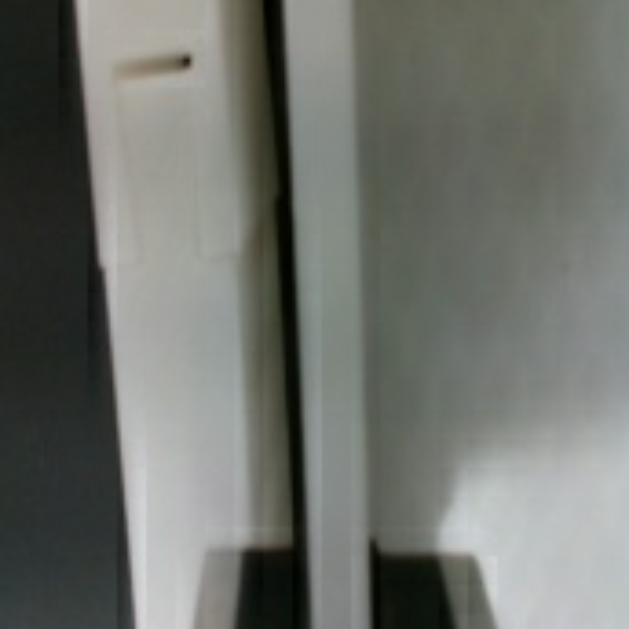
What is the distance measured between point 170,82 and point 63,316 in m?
0.05

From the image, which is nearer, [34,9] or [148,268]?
[148,268]

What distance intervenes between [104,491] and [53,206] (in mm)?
36

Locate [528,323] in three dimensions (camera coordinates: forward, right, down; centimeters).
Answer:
(8.0, 2.9, 0.1)

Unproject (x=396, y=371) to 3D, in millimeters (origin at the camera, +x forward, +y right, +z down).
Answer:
(83, 12, 5)

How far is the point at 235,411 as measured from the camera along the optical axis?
0.290ft

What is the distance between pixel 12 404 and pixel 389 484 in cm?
8.5

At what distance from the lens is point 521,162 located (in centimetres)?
7.7

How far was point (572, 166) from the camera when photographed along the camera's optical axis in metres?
0.08

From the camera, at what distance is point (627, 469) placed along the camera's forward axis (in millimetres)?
82

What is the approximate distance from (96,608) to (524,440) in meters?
0.10

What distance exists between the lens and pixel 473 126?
77mm

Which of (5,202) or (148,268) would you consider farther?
(5,202)

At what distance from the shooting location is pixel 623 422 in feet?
0.27

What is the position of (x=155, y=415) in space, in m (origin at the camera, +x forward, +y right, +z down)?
(0.089, -0.025, 0.009)

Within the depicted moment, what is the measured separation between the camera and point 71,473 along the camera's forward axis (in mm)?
124

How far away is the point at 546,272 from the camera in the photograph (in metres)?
0.08

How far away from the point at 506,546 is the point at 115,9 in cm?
7.1

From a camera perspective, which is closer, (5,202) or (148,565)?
(148,565)

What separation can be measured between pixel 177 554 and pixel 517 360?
5.0 cm

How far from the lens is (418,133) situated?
0.08 meters
